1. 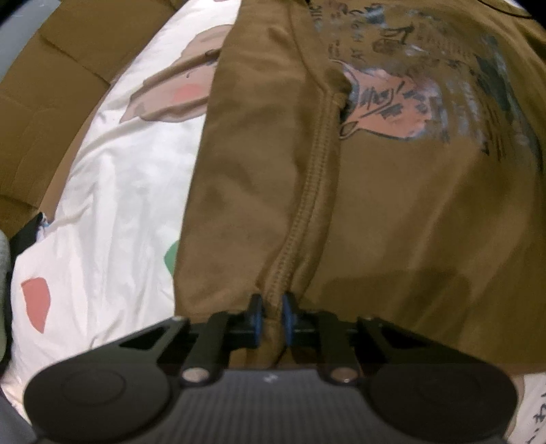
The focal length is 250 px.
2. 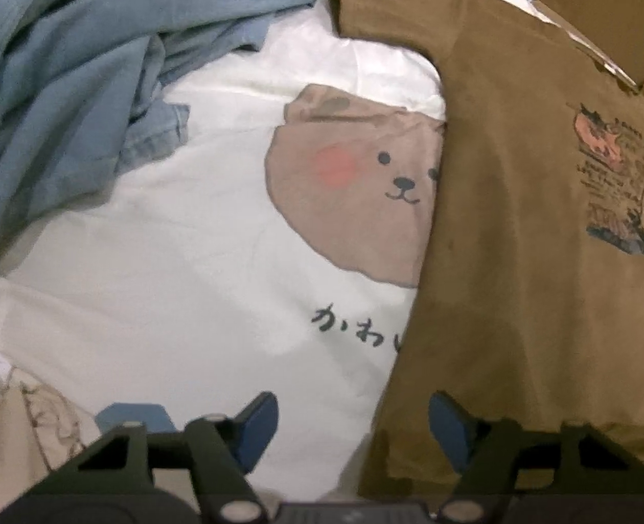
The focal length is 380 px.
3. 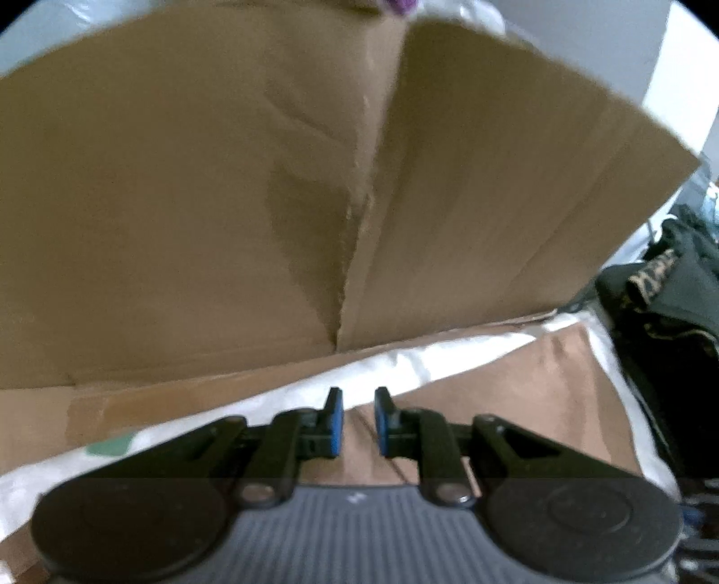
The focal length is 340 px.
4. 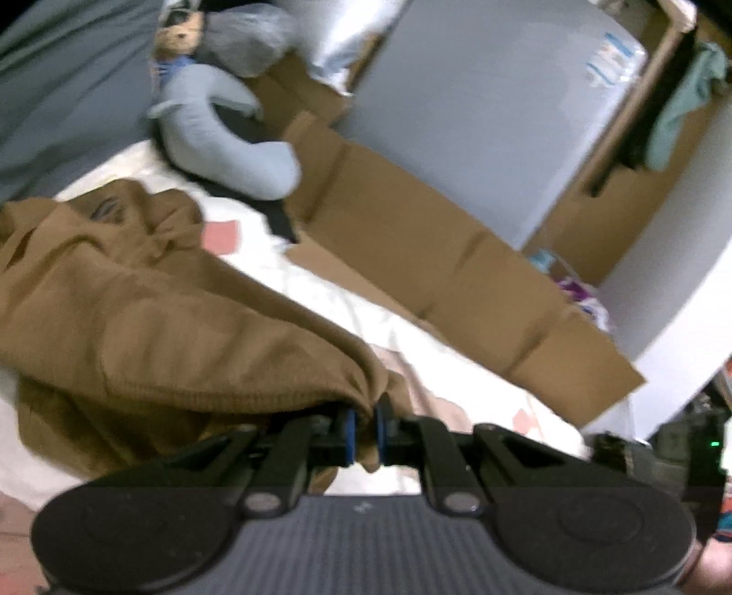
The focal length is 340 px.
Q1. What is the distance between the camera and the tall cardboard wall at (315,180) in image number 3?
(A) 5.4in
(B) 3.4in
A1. A

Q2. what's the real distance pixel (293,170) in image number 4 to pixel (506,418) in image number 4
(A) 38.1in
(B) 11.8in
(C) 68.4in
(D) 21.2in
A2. D

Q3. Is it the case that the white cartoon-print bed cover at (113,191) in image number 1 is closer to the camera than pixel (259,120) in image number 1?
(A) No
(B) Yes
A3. A

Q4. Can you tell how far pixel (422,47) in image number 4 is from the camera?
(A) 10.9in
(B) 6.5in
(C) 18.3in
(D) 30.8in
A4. C

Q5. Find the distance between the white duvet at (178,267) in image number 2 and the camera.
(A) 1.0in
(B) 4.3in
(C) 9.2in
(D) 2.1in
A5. C

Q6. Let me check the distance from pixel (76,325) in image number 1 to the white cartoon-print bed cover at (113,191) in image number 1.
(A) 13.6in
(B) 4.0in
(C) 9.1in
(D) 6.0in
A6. D

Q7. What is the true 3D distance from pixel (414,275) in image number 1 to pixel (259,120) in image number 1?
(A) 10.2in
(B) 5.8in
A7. B

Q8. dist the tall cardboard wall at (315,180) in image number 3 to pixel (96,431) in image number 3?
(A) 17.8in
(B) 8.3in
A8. B

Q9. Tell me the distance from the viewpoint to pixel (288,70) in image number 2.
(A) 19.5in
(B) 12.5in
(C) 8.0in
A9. B

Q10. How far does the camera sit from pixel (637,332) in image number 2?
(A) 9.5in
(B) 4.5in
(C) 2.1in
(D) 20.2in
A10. A

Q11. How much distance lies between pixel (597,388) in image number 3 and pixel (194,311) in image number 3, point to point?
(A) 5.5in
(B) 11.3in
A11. B

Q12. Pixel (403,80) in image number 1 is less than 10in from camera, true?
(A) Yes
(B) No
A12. A

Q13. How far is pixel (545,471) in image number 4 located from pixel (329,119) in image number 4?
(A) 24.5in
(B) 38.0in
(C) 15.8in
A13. A

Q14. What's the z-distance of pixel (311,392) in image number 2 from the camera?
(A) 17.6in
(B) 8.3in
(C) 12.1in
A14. B

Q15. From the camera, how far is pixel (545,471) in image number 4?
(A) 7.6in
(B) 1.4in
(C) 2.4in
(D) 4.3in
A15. C

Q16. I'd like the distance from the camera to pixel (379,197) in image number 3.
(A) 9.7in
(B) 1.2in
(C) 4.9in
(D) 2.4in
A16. C

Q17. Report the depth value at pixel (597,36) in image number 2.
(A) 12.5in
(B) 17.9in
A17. B

